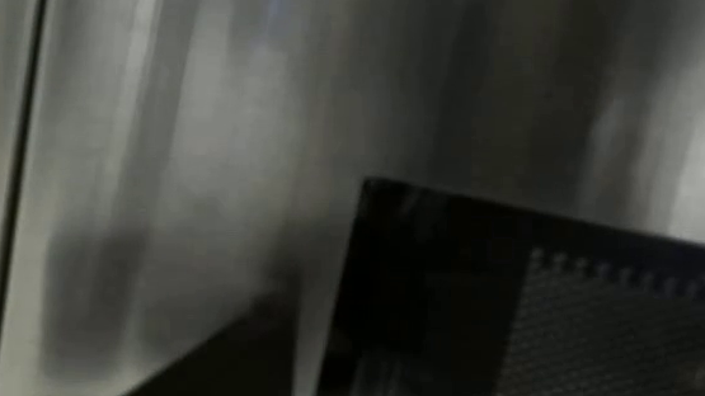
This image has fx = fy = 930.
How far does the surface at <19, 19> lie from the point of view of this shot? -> That's 12.7 centimeters.
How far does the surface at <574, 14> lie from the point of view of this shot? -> That's 12.7 centimeters.
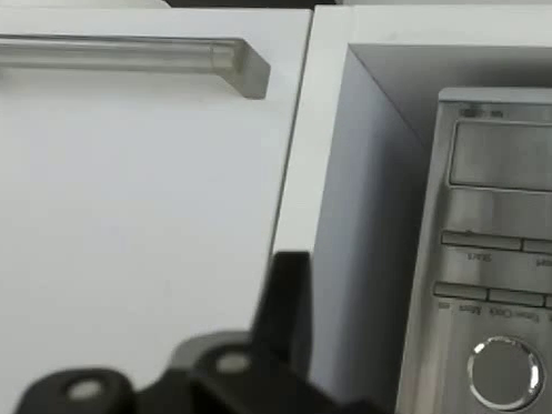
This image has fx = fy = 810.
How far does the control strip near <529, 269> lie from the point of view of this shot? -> That's 31.7 centimeters.
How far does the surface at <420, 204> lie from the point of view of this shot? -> That's 48.6 centimeters.
